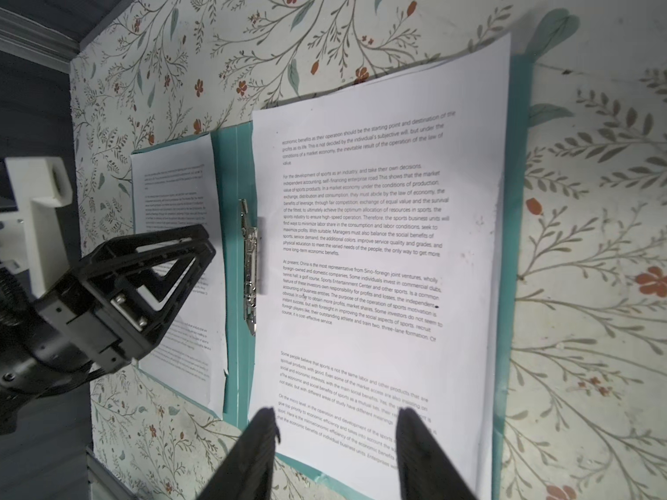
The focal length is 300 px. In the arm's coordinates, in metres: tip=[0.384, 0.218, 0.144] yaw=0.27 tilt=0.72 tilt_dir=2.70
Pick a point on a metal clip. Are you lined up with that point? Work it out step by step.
Metal clip: at (249, 264)
Going straight down, the gripper lands at: (437, 332)
Offset right in the picture: about -0.178 m
Offset up in the picture: about 0.041 m
Picture right, in the arm's axes = (cos(yaw), sin(yaw)) = (cos(0.27), sin(0.27)) = (0.964, 0.267)
Picture up, in the arm's axes = (-sin(yaw), cos(yaw)) = (-0.267, 0.964)
Move = offset right * picture right + offset up * picture up = -0.178 * (0.964, 0.267) + 0.041 * (-0.267, 0.964) = (-0.183, -0.008) m
New position = tip + move = (0.384, 0.218) + (-0.183, -0.008) = (0.201, 0.210) m
Length of the move = sqrt((-0.183)^2 + (-0.008)^2) = 0.183 m
Lined up (within 0.02 m)? 0.183 >= 0.02, so no
